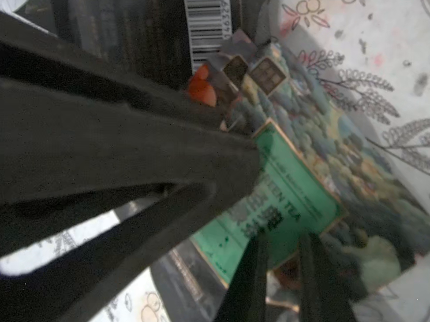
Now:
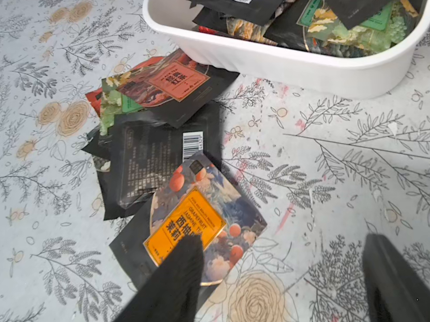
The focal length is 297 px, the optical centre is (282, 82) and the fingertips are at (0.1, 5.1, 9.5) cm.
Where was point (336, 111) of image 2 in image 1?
out of view
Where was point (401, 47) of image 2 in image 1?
out of view
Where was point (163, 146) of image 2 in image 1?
[146, 20]
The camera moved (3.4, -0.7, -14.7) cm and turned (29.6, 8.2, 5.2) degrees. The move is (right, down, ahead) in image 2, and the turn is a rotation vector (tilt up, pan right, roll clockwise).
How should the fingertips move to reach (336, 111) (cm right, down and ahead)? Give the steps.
In image 1: out of view, so can't triangulate
Estimated depth ~ 23.8 cm
Right of the camera = (x - centre x) * depth / focal length = (336 - 282) * 23.8 / 297 = 4.3 cm
Down from the camera = (y - centre y) * depth / focal length = (111 - 82) * 23.8 / 297 = 2.3 cm
Offset = (right, down, depth) - fingertips = (4.3, 2.3, 23.8) - (0.1, 5.1, 9.5) = (4.2, -2.8, 14.3) cm
Would the fingertips close on that exact spot? no
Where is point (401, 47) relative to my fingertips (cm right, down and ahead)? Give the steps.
In image 1: out of view, so can't triangulate
Estimated depth ~ 17.4 cm
Right of the camera ~ 7.0 cm
Down from the camera ~ -1.9 cm
Offset = (right, down, depth) - fingertips = (7.0, -1.9, 17.4) - (0.1, 5.1, 9.5) = (6.9, -7.0, 7.9) cm
Would the fingertips close on that exact spot? no
